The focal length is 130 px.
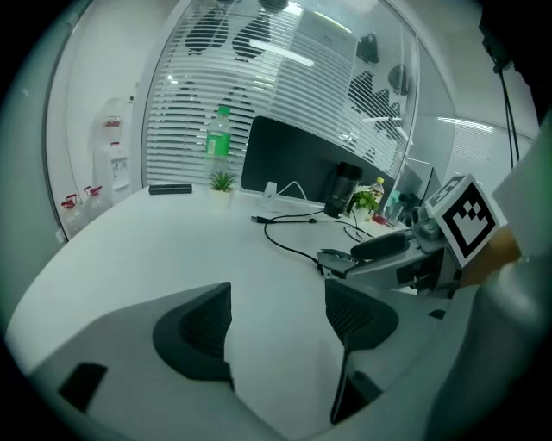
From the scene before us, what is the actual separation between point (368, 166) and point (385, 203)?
30.6 cm

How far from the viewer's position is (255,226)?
26.4cm

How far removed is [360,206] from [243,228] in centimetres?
42.3

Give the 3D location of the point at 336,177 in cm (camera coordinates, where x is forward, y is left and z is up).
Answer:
(40.7, -20.6, 14.4)

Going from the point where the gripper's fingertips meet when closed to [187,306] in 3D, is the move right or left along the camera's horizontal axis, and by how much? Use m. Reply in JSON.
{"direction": "left", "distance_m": 0.047}

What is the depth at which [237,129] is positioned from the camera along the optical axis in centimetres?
36.6

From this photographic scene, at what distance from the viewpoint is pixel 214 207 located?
285 millimetres

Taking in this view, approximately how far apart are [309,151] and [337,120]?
9.02 inches

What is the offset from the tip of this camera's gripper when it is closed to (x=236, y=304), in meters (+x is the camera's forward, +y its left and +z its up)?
(0.006, 0.048, -0.033)

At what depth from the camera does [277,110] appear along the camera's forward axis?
36.9 cm

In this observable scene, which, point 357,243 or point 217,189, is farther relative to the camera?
point 357,243

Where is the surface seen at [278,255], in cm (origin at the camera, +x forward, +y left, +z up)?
(20.1, -0.3, -5.6)

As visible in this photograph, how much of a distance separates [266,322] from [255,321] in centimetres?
1.1

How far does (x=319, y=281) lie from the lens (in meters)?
0.17

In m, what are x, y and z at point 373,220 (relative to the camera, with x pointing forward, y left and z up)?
(0.598, -0.519, 0.000)

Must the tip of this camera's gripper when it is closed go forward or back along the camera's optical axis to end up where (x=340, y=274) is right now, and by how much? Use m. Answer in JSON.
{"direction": "forward", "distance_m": 0.049}

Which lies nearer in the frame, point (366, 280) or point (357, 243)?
point (366, 280)

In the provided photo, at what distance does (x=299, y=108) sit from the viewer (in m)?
0.38

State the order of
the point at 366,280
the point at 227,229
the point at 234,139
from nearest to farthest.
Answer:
the point at 366,280
the point at 227,229
the point at 234,139

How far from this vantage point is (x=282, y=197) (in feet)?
1.54

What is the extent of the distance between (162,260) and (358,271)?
232 millimetres

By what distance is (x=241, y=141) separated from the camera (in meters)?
0.38

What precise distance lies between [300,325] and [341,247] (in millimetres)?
205

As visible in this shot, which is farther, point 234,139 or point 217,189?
point 234,139

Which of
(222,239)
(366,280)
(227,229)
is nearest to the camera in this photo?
(366,280)

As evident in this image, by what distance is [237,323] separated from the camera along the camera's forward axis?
0.10 meters

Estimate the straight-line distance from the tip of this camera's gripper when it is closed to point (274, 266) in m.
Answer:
0.07
